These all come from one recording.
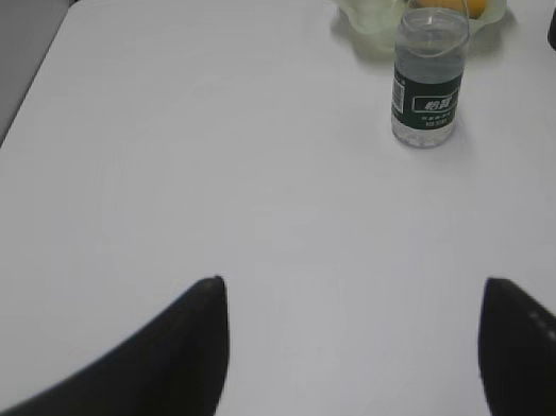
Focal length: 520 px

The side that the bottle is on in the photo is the right.
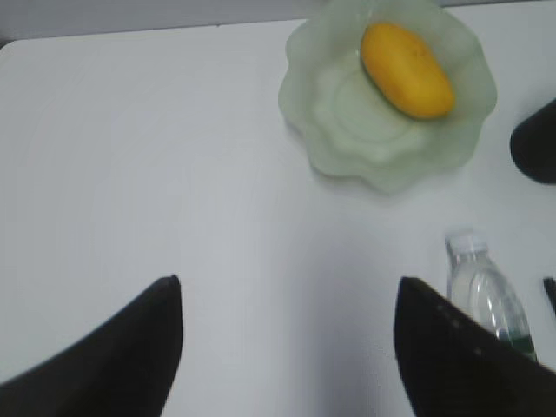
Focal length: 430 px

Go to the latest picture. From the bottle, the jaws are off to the left as seen in the photo.
